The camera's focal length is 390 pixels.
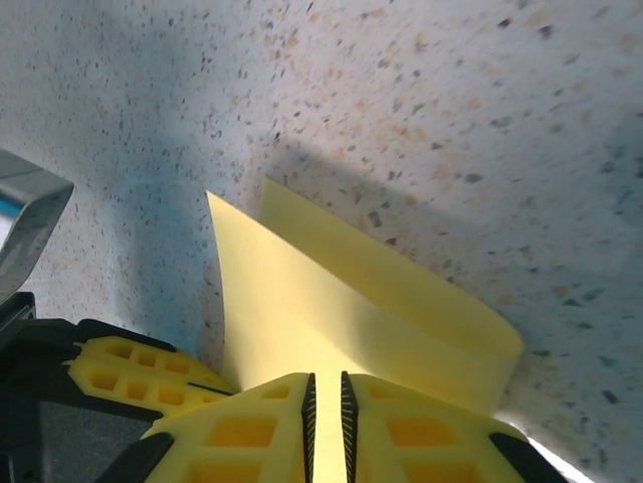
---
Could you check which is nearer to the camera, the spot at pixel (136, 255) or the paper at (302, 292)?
The paper at (302, 292)

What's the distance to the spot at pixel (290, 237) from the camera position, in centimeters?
12.9 cm

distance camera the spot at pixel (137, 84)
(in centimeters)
18.0 cm

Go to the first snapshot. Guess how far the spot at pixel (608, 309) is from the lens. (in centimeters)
7.7 cm

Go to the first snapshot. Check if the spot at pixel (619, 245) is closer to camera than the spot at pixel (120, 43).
Yes

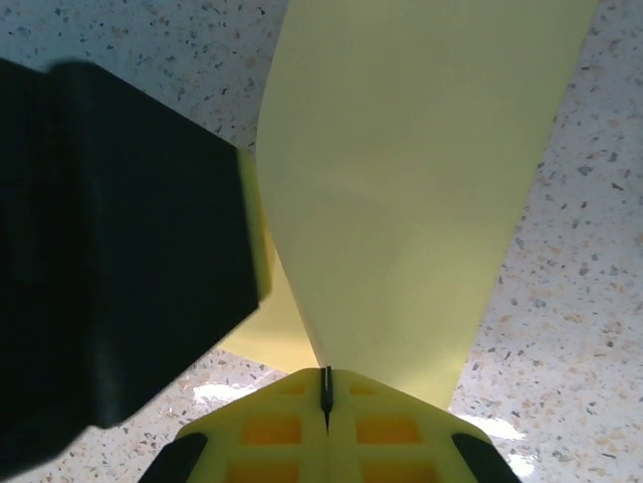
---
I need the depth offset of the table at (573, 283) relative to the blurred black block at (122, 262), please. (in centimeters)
7.3 cm

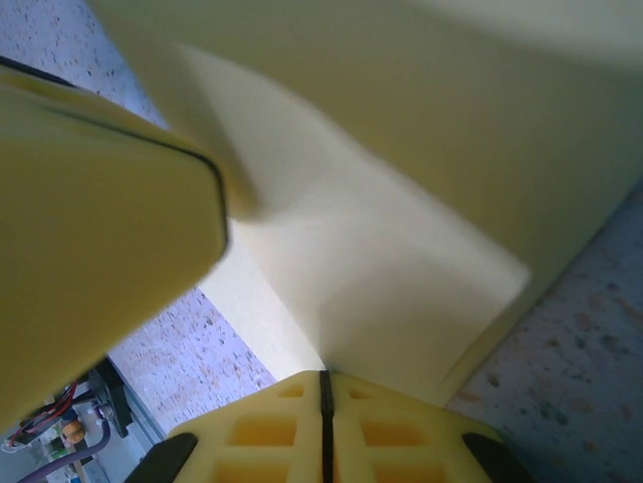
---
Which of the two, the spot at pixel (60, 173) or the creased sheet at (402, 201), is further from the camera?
The creased sheet at (402, 201)

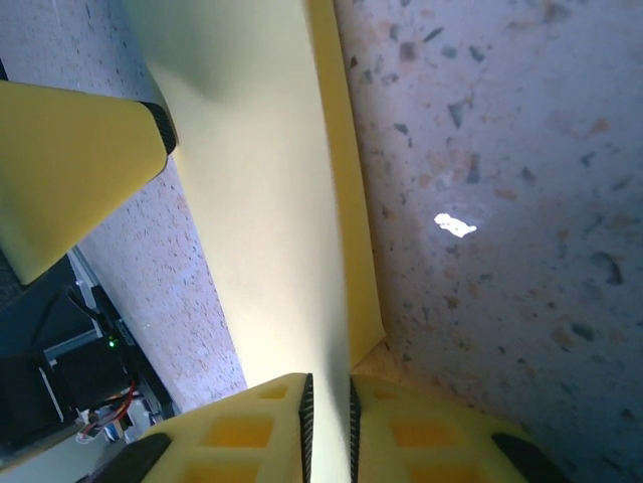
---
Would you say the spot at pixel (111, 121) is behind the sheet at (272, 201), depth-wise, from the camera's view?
No

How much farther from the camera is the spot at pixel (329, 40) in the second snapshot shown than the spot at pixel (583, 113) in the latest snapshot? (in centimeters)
9.6 cm

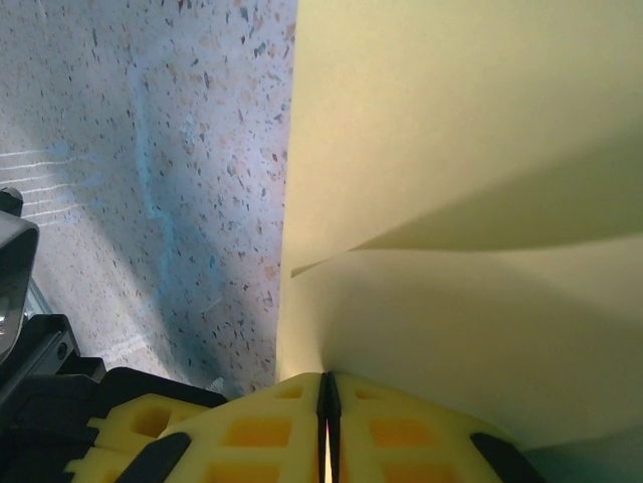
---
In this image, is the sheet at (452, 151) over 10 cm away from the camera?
No

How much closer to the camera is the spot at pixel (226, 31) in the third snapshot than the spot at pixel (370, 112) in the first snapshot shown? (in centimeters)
2.5 cm

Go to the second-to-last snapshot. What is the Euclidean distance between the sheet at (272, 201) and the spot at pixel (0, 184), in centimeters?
5.6 cm

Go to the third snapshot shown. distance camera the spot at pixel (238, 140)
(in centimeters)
8.9 cm

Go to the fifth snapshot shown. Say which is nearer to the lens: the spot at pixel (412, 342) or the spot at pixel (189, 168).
The spot at pixel (412, 342)

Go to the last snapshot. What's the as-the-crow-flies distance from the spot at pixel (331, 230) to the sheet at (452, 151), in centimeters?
3.0 cm

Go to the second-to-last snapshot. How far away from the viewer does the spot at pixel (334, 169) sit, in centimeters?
7.9 cm

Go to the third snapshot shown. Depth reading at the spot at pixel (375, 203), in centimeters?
6.7 cm

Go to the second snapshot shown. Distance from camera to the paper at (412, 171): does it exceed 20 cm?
No

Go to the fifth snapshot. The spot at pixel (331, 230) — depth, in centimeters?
7.8 cm

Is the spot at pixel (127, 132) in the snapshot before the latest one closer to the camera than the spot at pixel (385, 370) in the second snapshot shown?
Yes

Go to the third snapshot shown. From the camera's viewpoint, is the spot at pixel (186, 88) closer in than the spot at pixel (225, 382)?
Yes

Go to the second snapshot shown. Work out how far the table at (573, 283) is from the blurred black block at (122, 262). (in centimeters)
14.2 cm

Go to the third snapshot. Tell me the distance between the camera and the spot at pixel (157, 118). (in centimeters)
11.4 cm

